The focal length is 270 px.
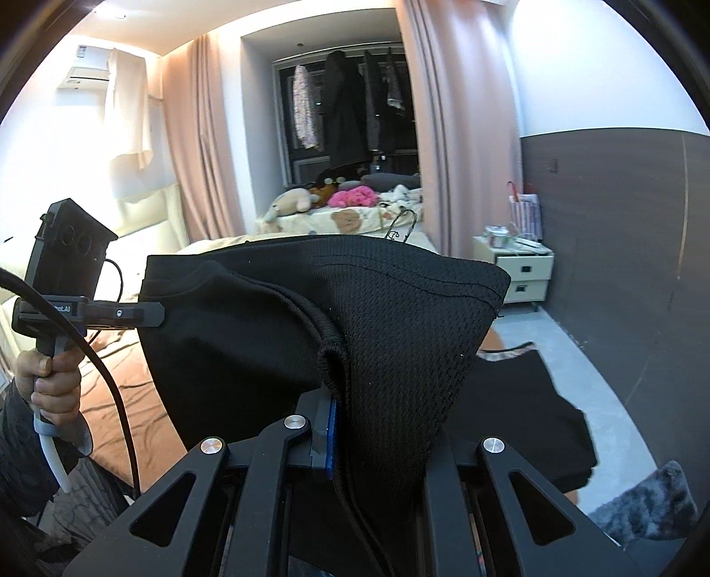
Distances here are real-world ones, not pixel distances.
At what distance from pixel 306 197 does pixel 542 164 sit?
162.9 cm

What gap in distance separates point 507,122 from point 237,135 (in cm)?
195.1

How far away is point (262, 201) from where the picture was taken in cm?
203.6

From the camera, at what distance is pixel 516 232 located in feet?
4.953

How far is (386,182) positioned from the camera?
1.949 metres

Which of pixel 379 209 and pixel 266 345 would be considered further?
pixel 379 209

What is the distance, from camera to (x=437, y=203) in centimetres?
161.9

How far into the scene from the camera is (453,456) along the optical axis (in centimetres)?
6.8

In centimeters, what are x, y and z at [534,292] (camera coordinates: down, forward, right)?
(-2.6, 147.4, 114.1)

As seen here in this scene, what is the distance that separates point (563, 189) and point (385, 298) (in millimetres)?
1652

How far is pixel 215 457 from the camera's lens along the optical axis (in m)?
0.061

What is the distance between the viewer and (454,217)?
166.2 centimetres

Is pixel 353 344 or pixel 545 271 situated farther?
pixel 545 271

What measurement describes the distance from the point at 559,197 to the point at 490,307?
1.658m

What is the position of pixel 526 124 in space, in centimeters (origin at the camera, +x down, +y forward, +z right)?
(-113.1, 128.7, 113.5)

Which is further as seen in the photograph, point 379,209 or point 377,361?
point 379,209

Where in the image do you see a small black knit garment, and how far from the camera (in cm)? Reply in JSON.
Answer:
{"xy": [355, 337], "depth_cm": 9.3}

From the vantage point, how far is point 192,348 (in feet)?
0.478
